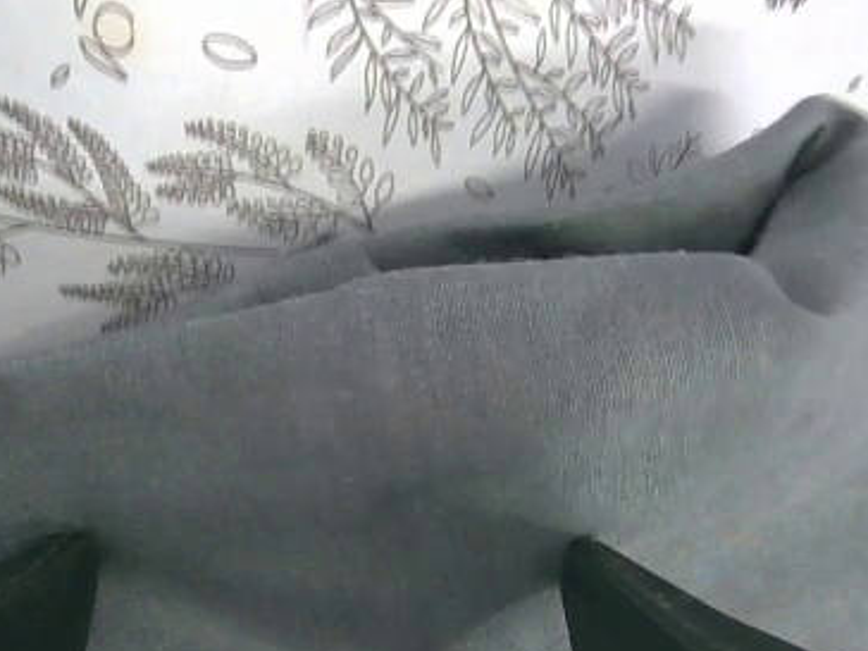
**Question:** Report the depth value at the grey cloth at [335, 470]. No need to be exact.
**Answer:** ~14 cm.

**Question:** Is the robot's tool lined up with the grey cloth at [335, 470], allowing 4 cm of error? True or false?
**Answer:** True.

